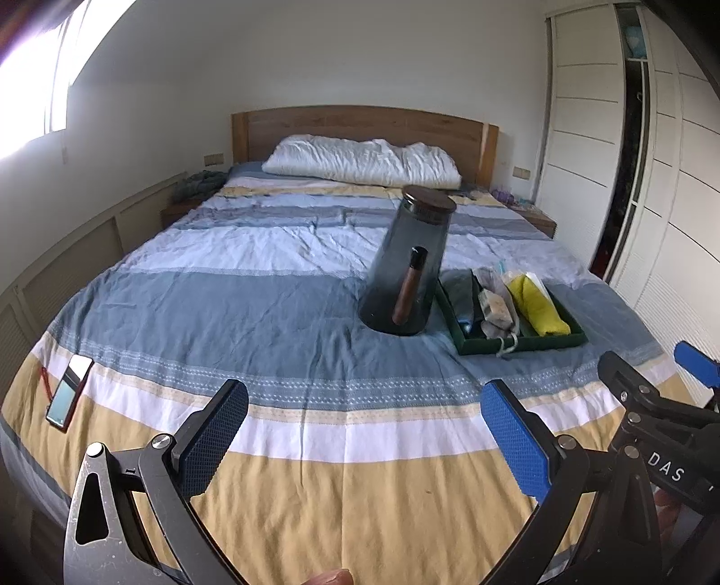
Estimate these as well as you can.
In the depth comparison of the surface at (294, 76) and the surface at (483, 364), the closer one is the surface at (483, 364).
Along the camera's viewing axis, the surface at (380, 217) is 96 cm out.
Comparing the surface at (254, 505) with the surface at (176, 183), the nearer to the camera is the surface at (254, 505).
